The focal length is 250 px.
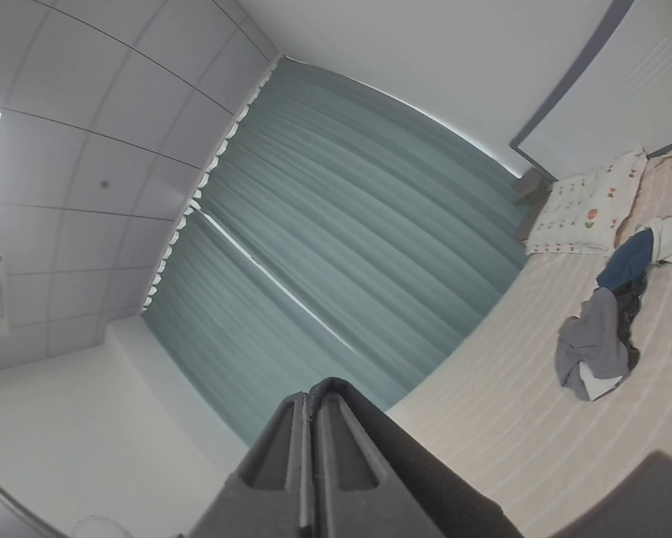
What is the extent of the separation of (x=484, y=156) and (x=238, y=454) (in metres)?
3.32

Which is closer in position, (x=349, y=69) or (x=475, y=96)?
(x=475, y=96)

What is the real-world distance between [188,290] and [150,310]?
791 mm

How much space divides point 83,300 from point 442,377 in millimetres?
3045

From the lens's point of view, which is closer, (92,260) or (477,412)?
(477,412)

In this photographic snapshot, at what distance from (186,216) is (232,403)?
1959 mm

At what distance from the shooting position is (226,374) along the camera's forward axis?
2.18 metres

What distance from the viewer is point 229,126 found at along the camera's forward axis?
2.02m

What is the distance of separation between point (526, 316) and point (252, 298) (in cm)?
190.1

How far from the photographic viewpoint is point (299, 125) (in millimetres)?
1867

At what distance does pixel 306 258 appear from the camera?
1.90m

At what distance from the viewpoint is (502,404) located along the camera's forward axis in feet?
2.26

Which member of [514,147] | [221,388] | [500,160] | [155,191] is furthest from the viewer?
[221,388]

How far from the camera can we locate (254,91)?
194.6 centimetres

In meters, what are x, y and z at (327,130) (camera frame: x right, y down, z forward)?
(-0.048, -1.092, 1.811)

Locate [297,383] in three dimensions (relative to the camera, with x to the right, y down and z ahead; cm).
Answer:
(-30.8, 96.3, 197.3)

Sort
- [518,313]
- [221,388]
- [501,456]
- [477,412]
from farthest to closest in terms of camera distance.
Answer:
1. [221,388]
2. [518,313]
3. [477,412]
4. [501,456]

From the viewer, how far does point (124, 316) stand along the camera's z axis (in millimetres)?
2307

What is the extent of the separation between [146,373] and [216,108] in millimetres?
2706

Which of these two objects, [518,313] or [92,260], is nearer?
[518,313]

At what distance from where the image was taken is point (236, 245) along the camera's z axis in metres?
2.07

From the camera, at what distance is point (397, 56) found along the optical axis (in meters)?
1.14

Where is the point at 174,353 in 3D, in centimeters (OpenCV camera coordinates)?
(-179.6, 97.0, 237.7)
